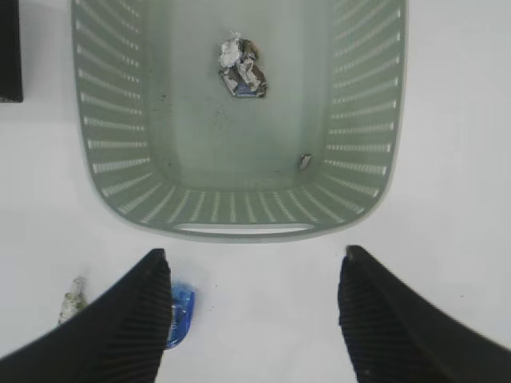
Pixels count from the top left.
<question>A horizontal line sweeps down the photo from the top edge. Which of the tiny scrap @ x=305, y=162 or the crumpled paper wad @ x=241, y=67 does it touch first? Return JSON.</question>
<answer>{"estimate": "the crumpled paper wad"}</answer>
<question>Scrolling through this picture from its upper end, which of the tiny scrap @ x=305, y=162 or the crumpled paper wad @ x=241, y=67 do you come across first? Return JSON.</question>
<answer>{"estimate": "the crumpled paper wad"}</answer>
